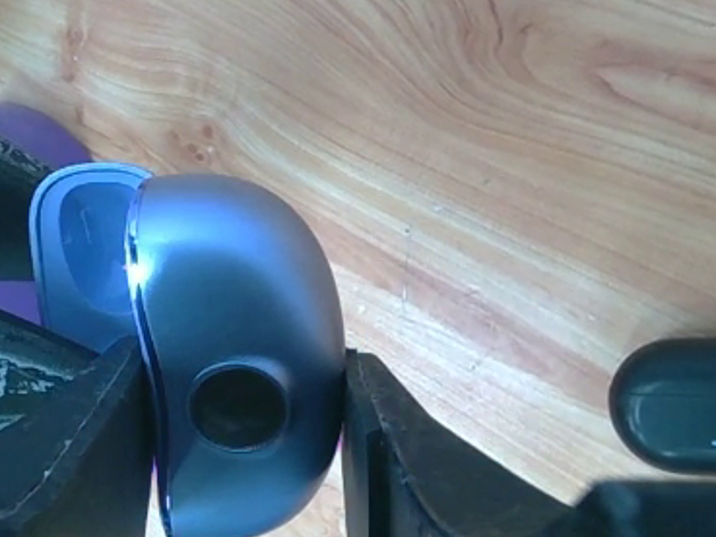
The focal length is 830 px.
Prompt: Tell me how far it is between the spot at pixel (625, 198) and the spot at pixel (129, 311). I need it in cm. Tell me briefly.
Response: Best guess: 18 cm.

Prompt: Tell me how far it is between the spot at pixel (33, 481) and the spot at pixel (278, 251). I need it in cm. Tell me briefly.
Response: Best guess: 5 cm.

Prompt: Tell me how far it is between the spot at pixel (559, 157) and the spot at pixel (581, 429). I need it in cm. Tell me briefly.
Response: Best guess: 9 cm.

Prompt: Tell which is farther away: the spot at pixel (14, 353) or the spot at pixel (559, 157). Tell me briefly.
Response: The spot at pixel (559, 157), I'd say.

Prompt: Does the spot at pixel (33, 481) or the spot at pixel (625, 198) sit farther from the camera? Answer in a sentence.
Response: It would be the spot at pixel (625, 198).

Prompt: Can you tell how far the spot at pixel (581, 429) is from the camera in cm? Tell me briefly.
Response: 28 cm, roughly.

